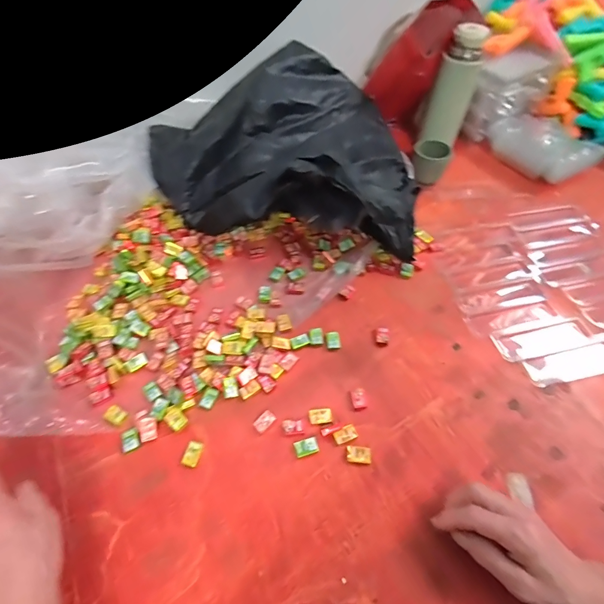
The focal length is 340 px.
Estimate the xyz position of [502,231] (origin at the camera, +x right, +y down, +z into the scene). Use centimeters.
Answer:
(34.2, -12.1, 58.7)

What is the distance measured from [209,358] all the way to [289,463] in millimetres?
172

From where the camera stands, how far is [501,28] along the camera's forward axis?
726mm

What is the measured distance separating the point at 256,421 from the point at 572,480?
14.12 inches

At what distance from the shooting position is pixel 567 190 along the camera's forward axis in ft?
2.047

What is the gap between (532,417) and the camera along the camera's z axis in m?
0.414

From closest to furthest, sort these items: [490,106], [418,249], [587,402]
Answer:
[587,402] < [418,249] < [490,106]

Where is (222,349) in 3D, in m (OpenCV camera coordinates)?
(-0.110, 0.066, 0.473)

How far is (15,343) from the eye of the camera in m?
0.443

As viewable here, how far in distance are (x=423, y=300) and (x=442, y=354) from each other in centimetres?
9.3

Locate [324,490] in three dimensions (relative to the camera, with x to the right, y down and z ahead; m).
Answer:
(0.025, 0.209, 0.381)

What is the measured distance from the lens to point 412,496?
1.224 feet

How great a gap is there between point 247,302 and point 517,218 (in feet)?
1.634

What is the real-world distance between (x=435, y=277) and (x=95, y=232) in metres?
0.547

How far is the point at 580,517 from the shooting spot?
1.166ft

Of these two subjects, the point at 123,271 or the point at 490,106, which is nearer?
the point at 123,271

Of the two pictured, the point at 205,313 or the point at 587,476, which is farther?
the point at 205,313

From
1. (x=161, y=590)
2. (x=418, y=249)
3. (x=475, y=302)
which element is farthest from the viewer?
(x=418, y=249)

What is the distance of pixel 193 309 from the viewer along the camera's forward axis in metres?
0.522

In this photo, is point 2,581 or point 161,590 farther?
point 161,590

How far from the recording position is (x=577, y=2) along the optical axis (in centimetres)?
70.9

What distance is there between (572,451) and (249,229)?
21.38 inches

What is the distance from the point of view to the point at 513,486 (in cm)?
37.6
